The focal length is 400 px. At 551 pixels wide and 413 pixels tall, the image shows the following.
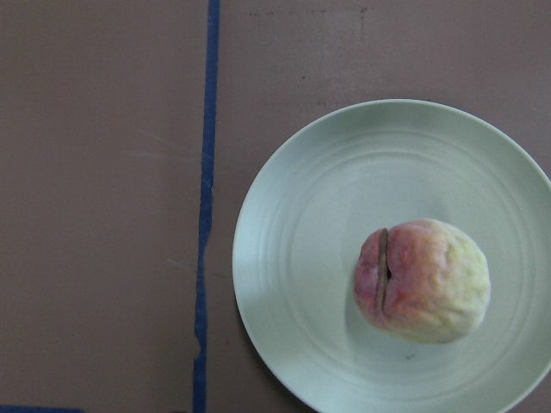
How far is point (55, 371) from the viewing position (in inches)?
12.30

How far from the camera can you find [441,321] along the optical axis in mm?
217

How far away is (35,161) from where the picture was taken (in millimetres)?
339

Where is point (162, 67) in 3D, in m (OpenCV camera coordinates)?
(-0.098, -0.118, 0.340)

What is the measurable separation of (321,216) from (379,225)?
44 millimetres

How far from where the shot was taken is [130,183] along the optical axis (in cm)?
32.8

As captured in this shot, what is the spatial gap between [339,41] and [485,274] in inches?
8.44

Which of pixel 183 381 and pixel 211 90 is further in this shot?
pixel 211 90

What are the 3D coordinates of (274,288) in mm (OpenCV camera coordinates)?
(-2, 62, 293)

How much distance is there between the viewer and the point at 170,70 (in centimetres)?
33.9

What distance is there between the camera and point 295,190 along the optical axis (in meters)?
0.30

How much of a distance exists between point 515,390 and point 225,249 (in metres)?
0.22

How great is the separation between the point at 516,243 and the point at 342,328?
139 mm

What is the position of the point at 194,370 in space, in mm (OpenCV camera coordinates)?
(-63, 126, 303)

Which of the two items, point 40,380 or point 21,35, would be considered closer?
point 40,380

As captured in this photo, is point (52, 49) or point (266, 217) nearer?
point (266, 217)

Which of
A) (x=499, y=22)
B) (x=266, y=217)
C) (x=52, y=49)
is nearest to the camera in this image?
(x=266, y=217)

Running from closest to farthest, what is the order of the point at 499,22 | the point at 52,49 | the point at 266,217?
1. the point at 266,217
2. the point at 499,22
3. the point at 52,49

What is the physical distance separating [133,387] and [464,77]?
35.4cm

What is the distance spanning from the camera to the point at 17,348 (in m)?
0.32

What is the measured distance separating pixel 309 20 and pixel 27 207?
0.932 ft

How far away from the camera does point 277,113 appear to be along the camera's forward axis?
1.066 ft

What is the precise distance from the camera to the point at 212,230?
31.7 centimetres
